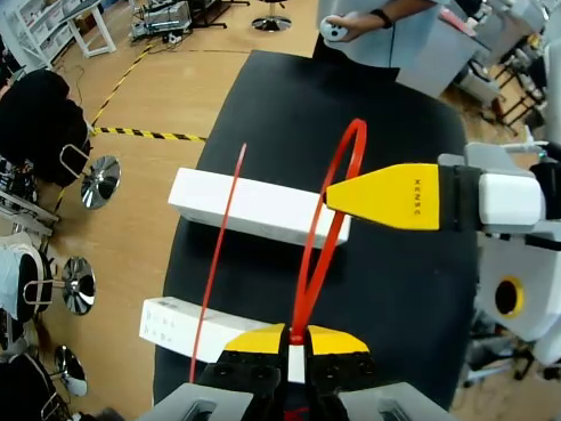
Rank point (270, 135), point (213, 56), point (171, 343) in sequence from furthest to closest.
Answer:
point (213, 56) > point (270, 135) > point (171, 343)

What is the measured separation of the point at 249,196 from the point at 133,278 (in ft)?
3.837

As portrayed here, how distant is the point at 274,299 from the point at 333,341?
353mm

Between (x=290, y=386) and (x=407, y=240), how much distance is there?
37.8cm

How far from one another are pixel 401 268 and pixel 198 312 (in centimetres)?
39.1

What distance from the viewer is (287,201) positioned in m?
0.353

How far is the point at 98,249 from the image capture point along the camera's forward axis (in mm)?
1174

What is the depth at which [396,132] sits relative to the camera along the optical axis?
53.7 cm

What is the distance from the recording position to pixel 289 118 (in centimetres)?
53.0

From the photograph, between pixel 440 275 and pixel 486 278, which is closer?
pixel 486 278

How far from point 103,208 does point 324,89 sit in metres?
1.456

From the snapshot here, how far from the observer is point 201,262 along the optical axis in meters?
0.429

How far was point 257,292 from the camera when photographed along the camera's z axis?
41.6cm

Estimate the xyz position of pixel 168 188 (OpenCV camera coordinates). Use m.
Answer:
(-0.650, -0.130, 1.290)

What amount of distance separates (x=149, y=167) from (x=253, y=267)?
48.81 inches

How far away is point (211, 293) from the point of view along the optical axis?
412 millimetres

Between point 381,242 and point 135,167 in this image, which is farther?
point 135,167

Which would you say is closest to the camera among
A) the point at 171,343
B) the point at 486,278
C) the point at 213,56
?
the point at 486,278

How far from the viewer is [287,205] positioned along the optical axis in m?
0.351

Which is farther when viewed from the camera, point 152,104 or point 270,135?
point 152,104

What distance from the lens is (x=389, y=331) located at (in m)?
0.399

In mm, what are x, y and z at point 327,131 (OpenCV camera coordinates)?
(105, -180, 524)

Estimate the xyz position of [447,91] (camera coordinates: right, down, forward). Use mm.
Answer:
(1531, -1151, 1668)
